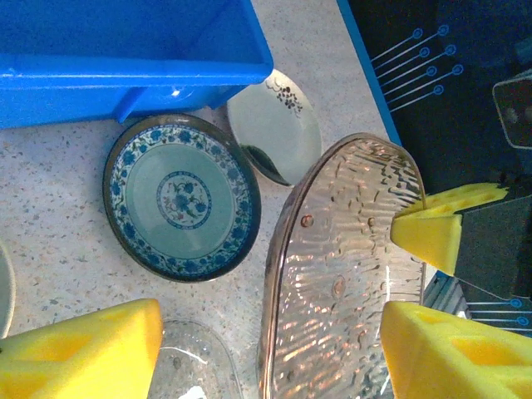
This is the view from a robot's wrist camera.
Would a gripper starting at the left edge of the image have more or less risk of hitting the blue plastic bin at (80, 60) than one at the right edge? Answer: more
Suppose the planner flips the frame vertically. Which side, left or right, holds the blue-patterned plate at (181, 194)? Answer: left
